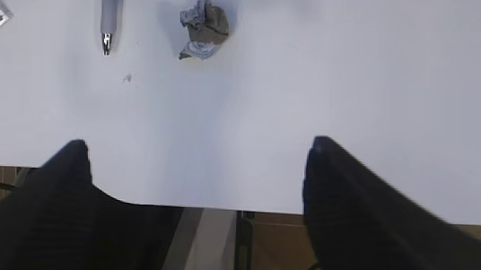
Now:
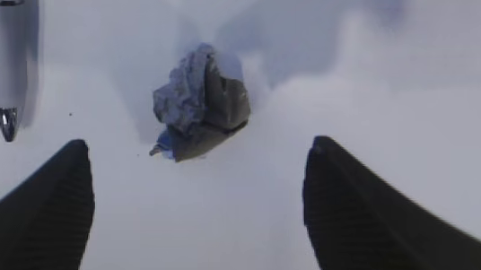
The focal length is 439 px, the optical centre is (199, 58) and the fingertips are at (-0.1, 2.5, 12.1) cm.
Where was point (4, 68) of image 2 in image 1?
[108, 11]
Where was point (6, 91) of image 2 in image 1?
[108, 24]
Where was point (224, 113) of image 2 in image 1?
[213, 20]
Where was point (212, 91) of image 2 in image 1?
[208, 12]
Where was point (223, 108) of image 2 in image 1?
[213, 18]
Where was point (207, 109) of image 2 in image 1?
[205, 20]
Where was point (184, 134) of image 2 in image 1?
[194, 26]
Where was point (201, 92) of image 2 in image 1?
[203, 13]
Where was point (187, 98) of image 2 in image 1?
[196, 16]
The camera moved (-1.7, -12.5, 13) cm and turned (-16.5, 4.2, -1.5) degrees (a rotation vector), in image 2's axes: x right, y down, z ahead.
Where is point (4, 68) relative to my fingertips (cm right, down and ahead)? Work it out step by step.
Same point in image 1: (108, 11)
Lens distortion: small
With the camera's turn undone = (108, 11) rotated by (16.5, -4.2, 1.5) degrees = (68, -130)
Disparity in y = -130 - 68 = -198 px
Pixels from centre = -130 - 58 = -188 px
Depth = (focal length × move down - pixels from centre × move ahead) / disparity = (439 × (-12.5) - (-188) × 13) / (-198) = (-5487.5 - (-2444)) / (-198) = -3043.5 / (-198) = 15.4 cm
Right of the camera = (x - centre x) × depth / focal length = (4 - 199) × 15.4 / 439 = -6.8 cm
Down from the camera = (y - centre y) × depth / focal length = (68 - 58) × 15.4 / 439 = 0.4 cm
Offset = (right, down, depth) - fingertips = (-6.8, 0.4, 15.4) - (-0.1, 2.5, 12.1) = (-6.7, -2.1, 3.3) cm
Between the fingers? no
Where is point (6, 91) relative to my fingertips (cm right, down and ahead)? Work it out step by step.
Same point in image 1: (108, 24)
Lens distortion: small
With the camera's turn undone = (108, 24) rotated by (16.5, -4.2, 1.5) degrees = (69, -115)
Disparity in y = -115 - 91 = -206 px
Pixels from centre = -115 - 58 = -173 px
Depth = (focal length × move down - pixels from centre × move ahead) / disparity = (439 × (-12.5) - (-173) × 13) / (-206) = (-5487.5 - (-2249)) / (-206) = -3238.5 / (-206) = 15.7 cm
Right of the camera = (x - centre x) × depth / focal length = (6 - 199) × 15.7 / 439 = -6.9 cm
Down from the camera = (y - centre y) × depth / focal length = (91 - 58) × 15.7 / 439 = 1.2 cm
Offset = (right, down, depth) - fingertips = (-6.9, 1.2, 15.7) - (-0.1, 2.5, 12.1) = (-6.8, -1.3, 3.6) cm
Between the fingers? no
